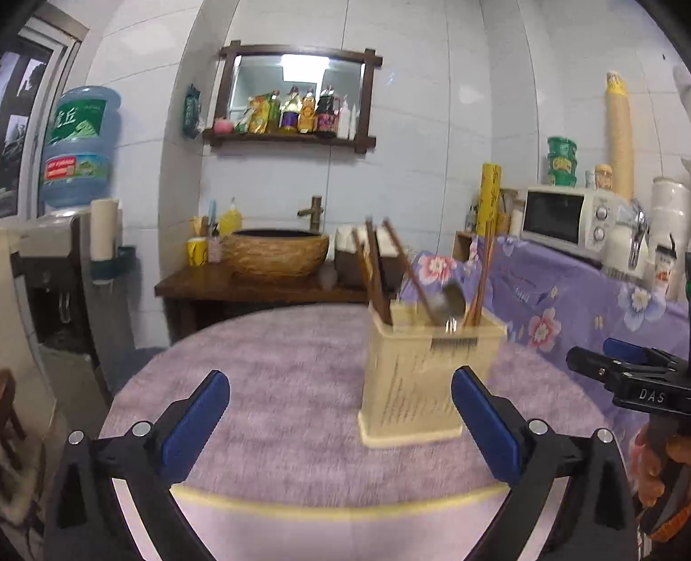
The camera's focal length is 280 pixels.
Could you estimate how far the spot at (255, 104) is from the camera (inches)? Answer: 37.7 in or so.
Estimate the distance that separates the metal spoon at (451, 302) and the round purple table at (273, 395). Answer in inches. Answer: Straight line: 10.3 in.
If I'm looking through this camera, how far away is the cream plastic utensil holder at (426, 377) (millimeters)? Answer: That's 252 mm.
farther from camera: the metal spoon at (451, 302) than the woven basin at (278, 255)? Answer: no
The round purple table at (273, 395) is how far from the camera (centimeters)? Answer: Maybe 34.9 cm.
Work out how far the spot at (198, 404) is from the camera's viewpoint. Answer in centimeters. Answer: I'd say 7.9 cm.
